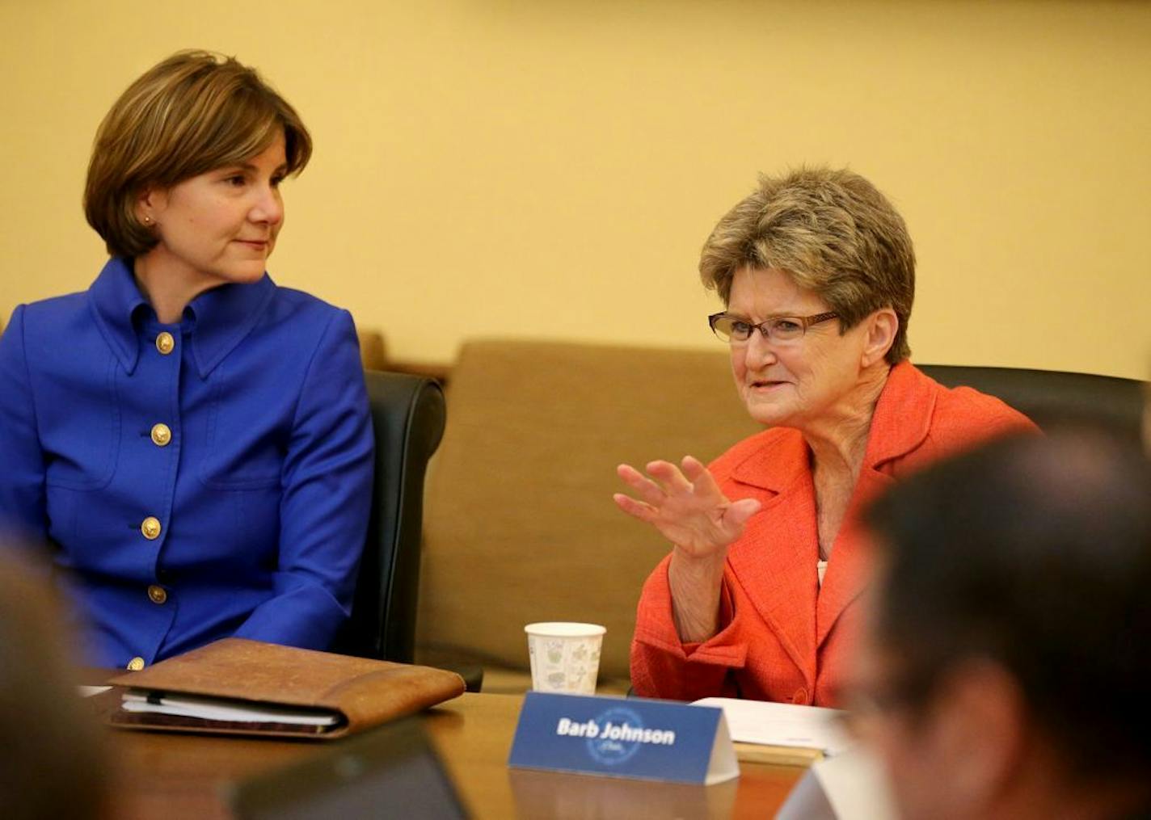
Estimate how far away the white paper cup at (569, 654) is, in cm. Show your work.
Endpoints: (523, 630), (606, 630)
True size: about 7.1 cm
Size in pixels = 606 - 523 = 83 px
Focal length: about 5120 px
Distance from the camera = focal length * true size / size in pixels = 5120 * 7.1 / 83 = 438.0 cm
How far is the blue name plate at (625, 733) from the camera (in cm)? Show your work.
Endpoints: (516, 727), (734, 749)
True size: about 18.0 cm
Size in pixels = sqrt((734 - 516)^2 + (749 - 727)^2) = 219 px
Distance from the camera = focal length * true size / size in pixels = 5120 * 18.0 / 219 = 420.8 cm
